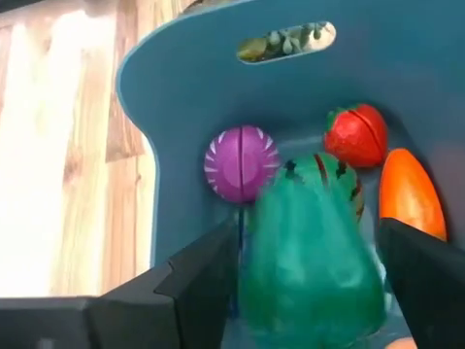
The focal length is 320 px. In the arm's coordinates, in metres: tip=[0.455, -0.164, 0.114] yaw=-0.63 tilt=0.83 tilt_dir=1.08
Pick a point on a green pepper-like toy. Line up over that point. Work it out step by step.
Green pepper-like toy: pixel (312, 294)
Where the gripper would land: (310, 230)
Error right in the image ≈ 0.002 m
Error up in the image ≈ -0.025 m
Image right, in the arm's axes = (cos(yaw), sin(yaw)) = (cos(-0.63), sin(-0.63)) = (0.808, -0.589)
Image up, in the arm's axes = (-sin(yaw), cos(yaw)) = (0.589, 0.808)
Move = error right × image right + error up × image up = 0.002 × (0.808, -0.589) + (-0.025) × (0.589, 0.808) = (-0.013, -0.021) m
New position = tip + move = (0.455, -0.164) + (-0.013, -0.021) = (0.442, -0.185) m
Distance to move = √((-0.013)² + (-0.021)²) = 0.025 m
Lined up before the move (within 0.02 m)? 0.025 ≥ 0.02, so no
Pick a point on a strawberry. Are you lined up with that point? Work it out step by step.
Strawberry: pixel (354, 136)
Where the gripper would land: (310, 230)
Error right in the image ≈ 0.028 m
Error up in the image ≈ 0.085 m
Image right, in the arm's axes = (cos(yaw), sin(yaw)) = (cos(-0.63), sin(-0.63)) = (0.808, -0.589)
Image up, in the arm's axes = (-sin(yaw), cos(yaw)) = (0.589, 0.808)
Move = error right × image right + error up × image up = 0.028 × (0.808, -0.589) + 0.085 × (0.589, 0.808) = (0.073, 0.052) m
New position = tip + move = (0.455, -0.164) + (0.073, 0.052) = (0.528, -0.112) m
Distance to move = √(0.073² + 0.052²) = 0.090 m
Lined up (within 0.02 m)? 0.090 ≥ 0.02, so no
